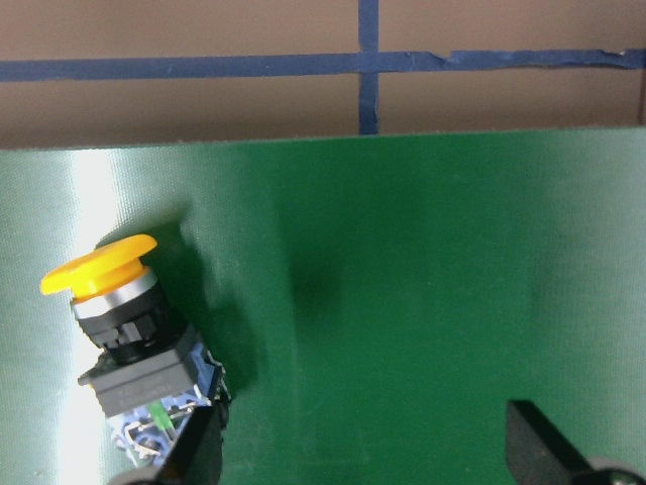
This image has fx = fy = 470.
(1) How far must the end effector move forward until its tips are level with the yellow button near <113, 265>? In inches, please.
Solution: 0.2 inches
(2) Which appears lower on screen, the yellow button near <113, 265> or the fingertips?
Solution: the fingertips
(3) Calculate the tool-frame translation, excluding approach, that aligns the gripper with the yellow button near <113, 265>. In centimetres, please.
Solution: left 8.4 centimetres / up 5.0 centimetres
